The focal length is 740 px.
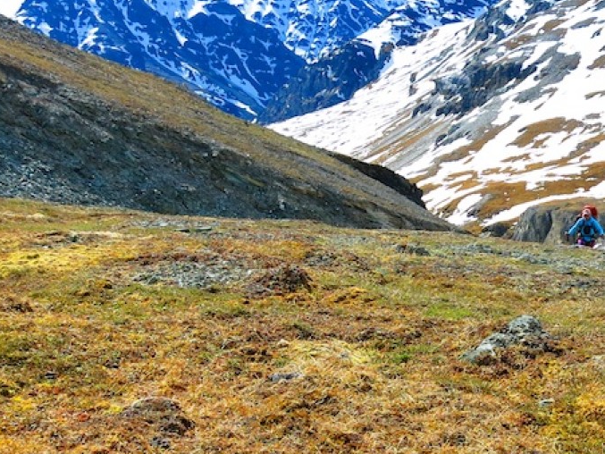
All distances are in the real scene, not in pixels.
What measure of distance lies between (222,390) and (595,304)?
1139cm

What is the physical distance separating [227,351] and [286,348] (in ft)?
4.16

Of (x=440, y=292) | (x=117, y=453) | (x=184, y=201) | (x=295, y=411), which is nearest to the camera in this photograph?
(x=117, y=453)

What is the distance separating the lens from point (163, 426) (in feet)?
38.1

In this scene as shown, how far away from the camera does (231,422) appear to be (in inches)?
476

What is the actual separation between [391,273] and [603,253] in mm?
13847

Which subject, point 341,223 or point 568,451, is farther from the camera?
point 341,223

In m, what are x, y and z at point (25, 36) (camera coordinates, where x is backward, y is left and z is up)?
(-75.13, 26.25, 17.66)

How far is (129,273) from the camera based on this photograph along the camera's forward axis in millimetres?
20380

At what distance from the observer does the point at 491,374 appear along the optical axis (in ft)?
47.3

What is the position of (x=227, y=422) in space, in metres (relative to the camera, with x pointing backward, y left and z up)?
(-12.07, 1.26, -3.28)

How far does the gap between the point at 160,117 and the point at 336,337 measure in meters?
47.3

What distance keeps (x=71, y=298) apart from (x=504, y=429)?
10.9 metres

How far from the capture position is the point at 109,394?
42.3 feet

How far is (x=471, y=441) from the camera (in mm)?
11507

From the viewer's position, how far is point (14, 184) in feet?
138

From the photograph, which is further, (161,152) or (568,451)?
(161,152)

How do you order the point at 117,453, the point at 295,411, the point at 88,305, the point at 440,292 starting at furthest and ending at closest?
1. the point at 440,292
2. the point at 88,305
3. the point at 295,411
4. the point at 117,453

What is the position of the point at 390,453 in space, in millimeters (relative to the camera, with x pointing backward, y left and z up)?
(-11214, -1387, -3587)

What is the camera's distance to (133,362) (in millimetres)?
14387

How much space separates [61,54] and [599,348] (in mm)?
67721

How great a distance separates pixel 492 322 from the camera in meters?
17.2
